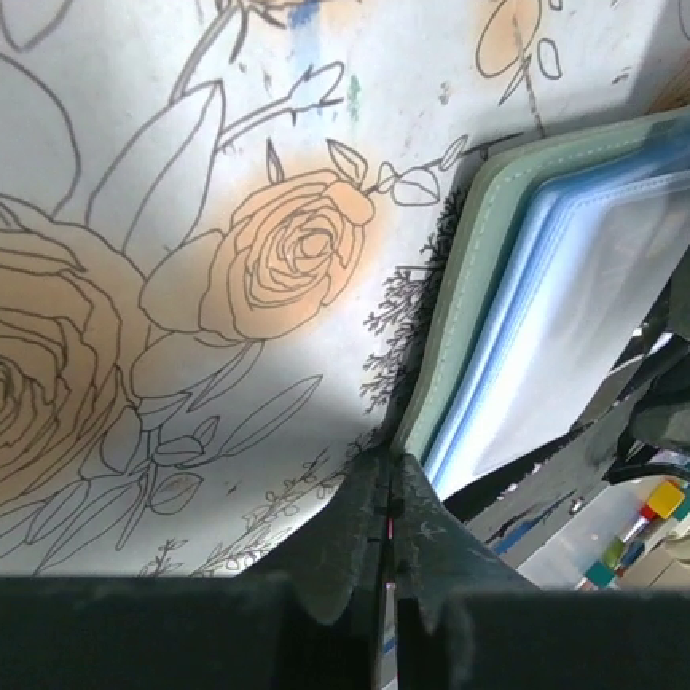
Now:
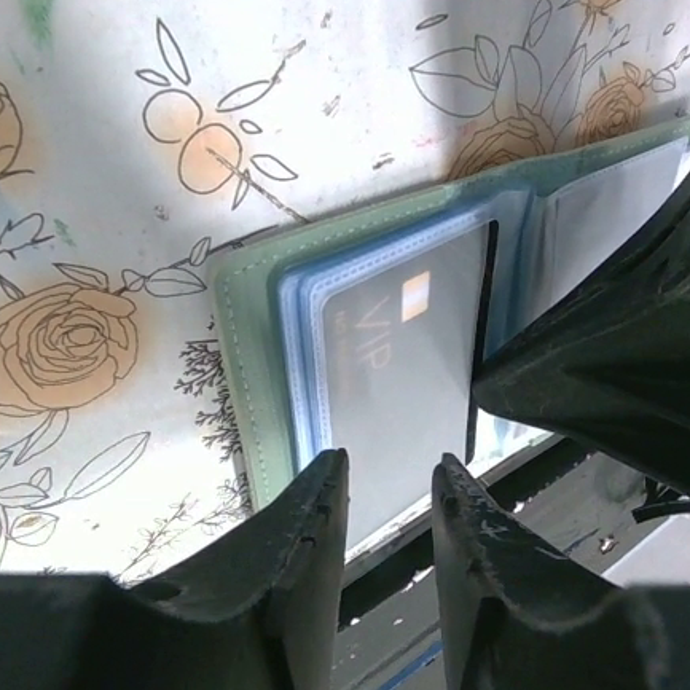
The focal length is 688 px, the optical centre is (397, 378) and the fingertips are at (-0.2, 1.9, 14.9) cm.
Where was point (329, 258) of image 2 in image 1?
[580, 178]
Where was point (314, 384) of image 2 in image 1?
[511, 328]
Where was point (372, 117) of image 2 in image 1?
[638, 18]
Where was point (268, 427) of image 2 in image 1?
[443, 379]
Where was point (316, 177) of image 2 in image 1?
[572, 82]
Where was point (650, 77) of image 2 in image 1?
out of view
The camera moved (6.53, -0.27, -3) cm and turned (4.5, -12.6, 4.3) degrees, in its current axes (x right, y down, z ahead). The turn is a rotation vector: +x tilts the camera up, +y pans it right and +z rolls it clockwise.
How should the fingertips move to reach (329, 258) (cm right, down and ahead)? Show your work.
Match in image 1: (580, 178)
Lens distortion: small
With the camera's turn undone = (580, 178) rotated by (-4.5, 12.6, -4.3) degrees = (734, 201)
Shift in x = 734 - 329 = 405 px
Pixels from centre = 734 - 397 = 337 px
Depth = (focal length × move right - pixels from centre × move ahead) / shift = (688 × 6.53 - 337 × (-3)) / 405 = (4492.64 - (-1011)) / 405 = 5503.64 / 405 = 13.6 cm
Right of the camera = (x - centre x) × depth / focal length = (329 - 397) × 13.6 / 688 = -1.3 cm
Down from the camera = (y - centre y) × depth / focal length = (258 - 378) × 13.6 / 688 = -2.4 cm
From the fingertips = (right, down, depth) - fingertips = (-1.3, -2.4, 13.6) - (-0.2, 1.9, 14.9) = (-1.1, -4.3, -1.3) cm
Between the fingers? no
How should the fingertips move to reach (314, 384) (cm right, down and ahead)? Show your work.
Match in image 1: (511, 328)
Lens distortion: small
With the camera's turn undone = (511, 328) rotated by (-4.5, 12.6, -4.3) degrees = (672, 366)
Shift in x = 672 - 314 = 358 px
Pixels from centre = 672 - 397 = 275 px
Depth = (focal length × move right - pixels from centre × move ahead) / shift = (688 × 6.53 - 275 × (-3)) / 358 = (4492.64 - (-825)) / 358 = 5317.64 / 358 = 14.9 cm
Right of the camera = (x - centre x) × depth / focal length = (314 - 397) × 14.9 / 688 = -1.8 cm
Down from the camera = (y - centre y) × depth / focal length = (384 - 378) × 14.9 / 688 = 0.1 cm
From the fingertips = (right, down, depth) - fingertips = (-1.8, 0.1, 14.9) - (-0.2, 1.9, 14.9) = (-1.6, -1.8, 0.0) cm
Between the fingers? maybe
